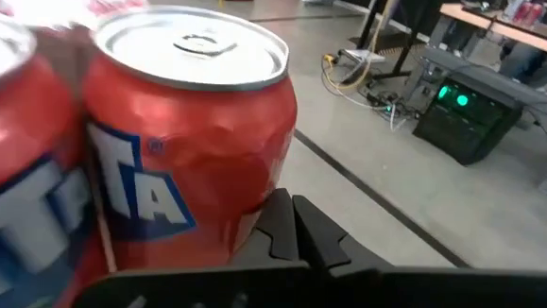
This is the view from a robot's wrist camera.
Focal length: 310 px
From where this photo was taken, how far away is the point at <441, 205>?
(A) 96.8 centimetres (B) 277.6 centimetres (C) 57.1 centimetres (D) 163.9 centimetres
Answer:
D
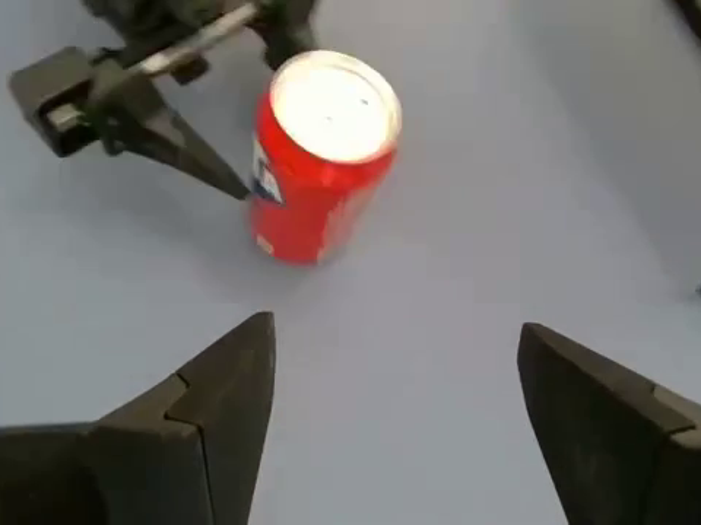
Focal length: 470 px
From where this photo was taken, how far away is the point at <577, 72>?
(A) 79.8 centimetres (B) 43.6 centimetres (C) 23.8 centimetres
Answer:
B
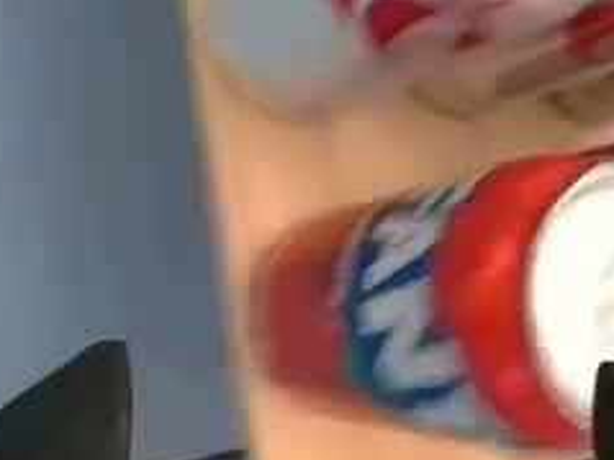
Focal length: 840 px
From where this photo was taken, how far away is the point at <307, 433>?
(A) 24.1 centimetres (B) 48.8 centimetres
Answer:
A
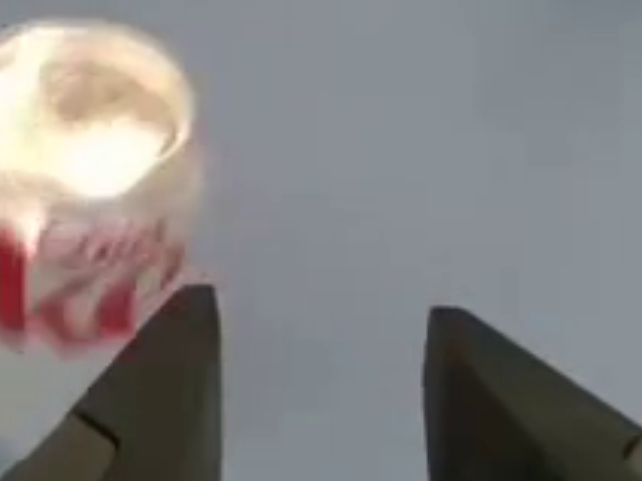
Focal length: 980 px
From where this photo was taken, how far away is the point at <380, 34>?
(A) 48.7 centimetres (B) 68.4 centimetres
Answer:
A
